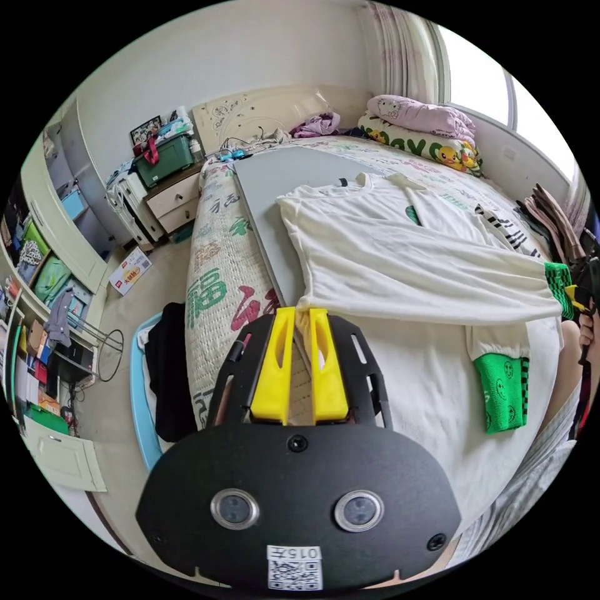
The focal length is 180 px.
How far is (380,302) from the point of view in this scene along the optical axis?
0.18m

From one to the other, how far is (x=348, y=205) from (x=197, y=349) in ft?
1.17

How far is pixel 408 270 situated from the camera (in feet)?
0.64

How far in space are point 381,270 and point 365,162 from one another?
0.60 m

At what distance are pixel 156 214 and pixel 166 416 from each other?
141.8cm

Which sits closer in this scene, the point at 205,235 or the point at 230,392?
the point at 230,392

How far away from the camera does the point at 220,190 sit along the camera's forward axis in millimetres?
529

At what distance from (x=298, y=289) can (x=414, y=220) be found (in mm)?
261

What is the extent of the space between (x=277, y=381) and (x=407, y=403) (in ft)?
0.42

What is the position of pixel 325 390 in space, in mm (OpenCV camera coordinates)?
(10, 36, 68)

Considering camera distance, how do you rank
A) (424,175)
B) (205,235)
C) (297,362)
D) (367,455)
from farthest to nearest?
(424,175) > (205,235) > (297,362) > (367,455)

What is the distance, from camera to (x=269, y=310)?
21.1cm

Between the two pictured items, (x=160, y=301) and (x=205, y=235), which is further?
(x=160, y=301)

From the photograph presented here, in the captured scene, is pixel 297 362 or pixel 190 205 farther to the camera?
pixel 190 205

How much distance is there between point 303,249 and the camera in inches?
9.37

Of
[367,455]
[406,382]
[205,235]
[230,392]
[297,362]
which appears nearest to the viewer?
[367,455]

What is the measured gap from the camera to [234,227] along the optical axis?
34.6 cm

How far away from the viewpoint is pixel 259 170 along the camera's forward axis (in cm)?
55.5

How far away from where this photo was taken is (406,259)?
0.666 ft

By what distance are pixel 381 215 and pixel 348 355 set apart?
0.30 meters

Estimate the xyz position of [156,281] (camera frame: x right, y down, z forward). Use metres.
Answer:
(-1.074, -0.175, 1.022)

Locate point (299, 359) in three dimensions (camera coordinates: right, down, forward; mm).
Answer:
(-3, 56, 177)

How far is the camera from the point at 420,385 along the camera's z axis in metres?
0.13
